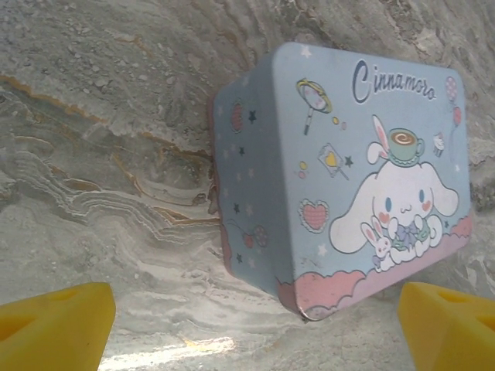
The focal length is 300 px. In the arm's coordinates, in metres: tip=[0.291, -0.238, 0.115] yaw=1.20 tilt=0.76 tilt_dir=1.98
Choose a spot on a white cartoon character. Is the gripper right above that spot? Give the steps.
White cartoon character: at (382, 243)
Going straight down, the gripper lands at: (160, 255)
Offset right in the image ≈ 0.100 m
Offset up in the image ≈ 0.008 m
Image right, in the arm's axes = (cos(yaw), sin(yaw)) = (cos(1.20), sin(1.20)) = (0.362, 0.932)
Image up, in the arm's axes = (-sin(yaw), cos(yaw)) = (-0.932, 0.362)
Move = offset right × image right + offset up × image up = 0.100 × (0.362, 0.932) + 0.008 × (-0.932, 0.362) = (0.029, 0.096) m
Goal = tip + move = (0.291, -0.238) + (0.029, 0.096) = (0.320, -0.142) m
Length of the move = √(0.029² + 0.096²) = 0.100 m
Lined up (within 0.02 m)? 0.100 ≥ 0.02, so no
